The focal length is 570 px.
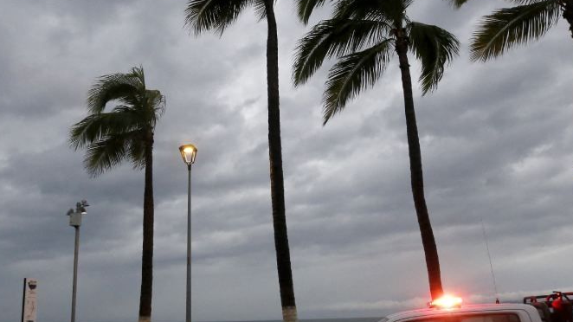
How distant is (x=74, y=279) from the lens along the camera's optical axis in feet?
67.9

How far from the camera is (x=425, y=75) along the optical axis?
16470 millimetres

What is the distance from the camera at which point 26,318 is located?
12.6m

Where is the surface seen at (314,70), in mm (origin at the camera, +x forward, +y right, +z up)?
(15912, 748, 2471)

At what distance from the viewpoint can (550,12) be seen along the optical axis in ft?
47.1

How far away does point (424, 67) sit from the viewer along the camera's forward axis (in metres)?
16.5

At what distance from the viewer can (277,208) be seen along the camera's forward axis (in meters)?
13.9

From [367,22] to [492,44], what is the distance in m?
3.22

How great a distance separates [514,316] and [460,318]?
51cm

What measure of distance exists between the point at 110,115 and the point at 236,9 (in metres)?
6.31

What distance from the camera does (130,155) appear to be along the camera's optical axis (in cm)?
2070

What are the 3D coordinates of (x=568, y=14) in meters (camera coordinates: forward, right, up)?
(13.81, 6.51, 3.38)

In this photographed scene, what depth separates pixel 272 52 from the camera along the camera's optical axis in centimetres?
1545

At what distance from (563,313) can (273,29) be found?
11245mm

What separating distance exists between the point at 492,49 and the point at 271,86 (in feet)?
18.6

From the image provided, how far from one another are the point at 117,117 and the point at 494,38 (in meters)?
12.2

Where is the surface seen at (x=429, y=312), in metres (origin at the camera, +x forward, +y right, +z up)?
(5.85, 1.46, -1.56)

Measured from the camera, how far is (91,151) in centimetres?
2045
